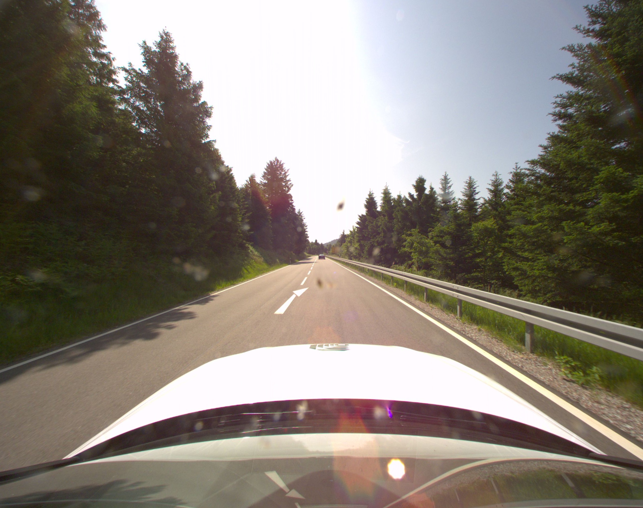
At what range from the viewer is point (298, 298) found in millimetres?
8283

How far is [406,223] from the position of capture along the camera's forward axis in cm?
3086

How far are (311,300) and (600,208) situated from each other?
9.23 metres

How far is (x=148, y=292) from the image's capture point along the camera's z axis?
9631 millimetres

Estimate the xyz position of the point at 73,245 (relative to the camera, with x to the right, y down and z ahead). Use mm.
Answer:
(-11004, -298, 10490)

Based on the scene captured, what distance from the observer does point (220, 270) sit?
16.6 metres

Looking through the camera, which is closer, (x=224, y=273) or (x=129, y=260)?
(x=129, y=260)

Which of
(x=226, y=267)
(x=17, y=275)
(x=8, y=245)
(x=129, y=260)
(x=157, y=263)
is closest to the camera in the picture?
(x=17, y=275)

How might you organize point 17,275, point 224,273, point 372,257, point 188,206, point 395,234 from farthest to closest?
1. point 372,257
2. point 395,234
3. point 224,273
4. point 188,206
5. point 17,275

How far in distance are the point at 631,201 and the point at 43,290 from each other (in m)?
16.6

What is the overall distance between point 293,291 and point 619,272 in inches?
470

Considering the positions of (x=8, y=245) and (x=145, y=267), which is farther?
(x=145, y=267)

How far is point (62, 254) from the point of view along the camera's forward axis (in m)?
8.55

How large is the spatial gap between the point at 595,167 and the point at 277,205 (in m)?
54.0

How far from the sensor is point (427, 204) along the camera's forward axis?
32.1m

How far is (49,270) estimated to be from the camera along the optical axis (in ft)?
23.5

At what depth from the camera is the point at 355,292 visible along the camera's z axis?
9.49m

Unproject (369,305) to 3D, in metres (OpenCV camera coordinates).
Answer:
(1.29, 1.54, 7.08)

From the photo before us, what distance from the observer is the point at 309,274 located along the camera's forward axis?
18.4 m

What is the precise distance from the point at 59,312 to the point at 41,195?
5.95 metres

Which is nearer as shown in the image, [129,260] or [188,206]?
[129,260]

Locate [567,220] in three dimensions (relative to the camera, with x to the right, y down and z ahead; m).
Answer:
(8.62, -1.12, 8.58)

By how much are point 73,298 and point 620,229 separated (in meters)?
18.4
